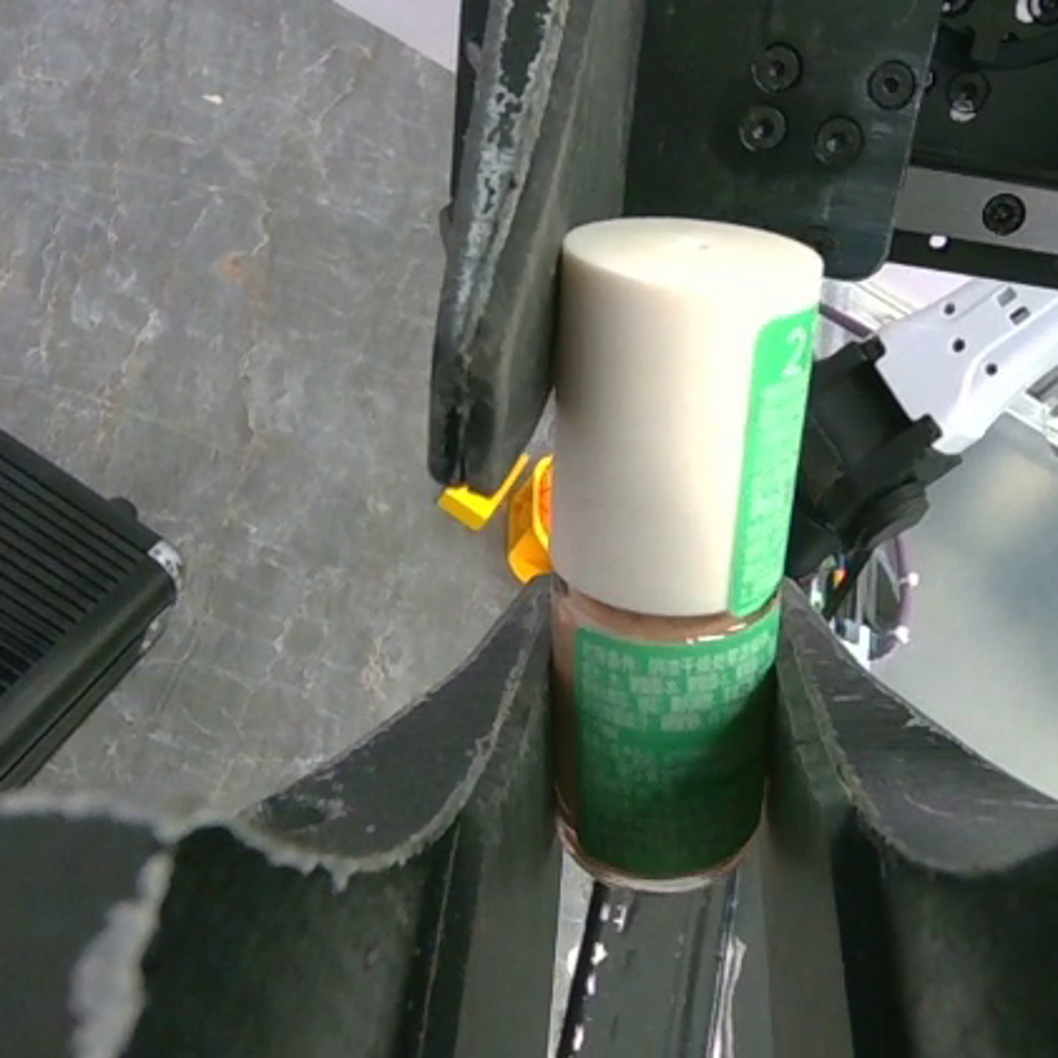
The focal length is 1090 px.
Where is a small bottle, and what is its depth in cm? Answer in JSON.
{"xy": [687, 292], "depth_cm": 8.9}
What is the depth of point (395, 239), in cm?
61.7
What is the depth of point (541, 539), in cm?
51.6
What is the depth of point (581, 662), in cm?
10.9
